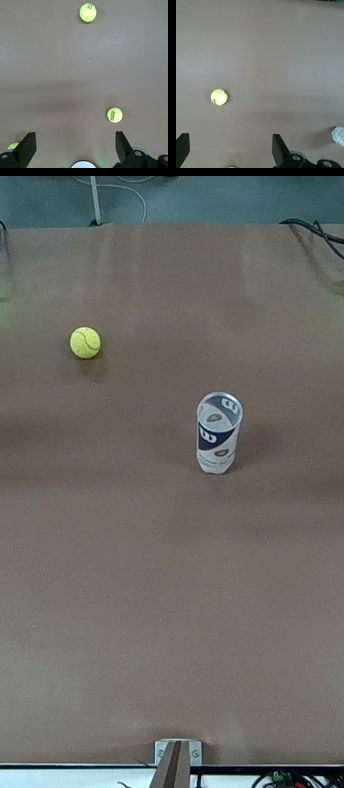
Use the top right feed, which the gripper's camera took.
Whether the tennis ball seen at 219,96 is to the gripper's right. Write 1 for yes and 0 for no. 0
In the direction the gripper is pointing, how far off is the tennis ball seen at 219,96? About 41.3cm.
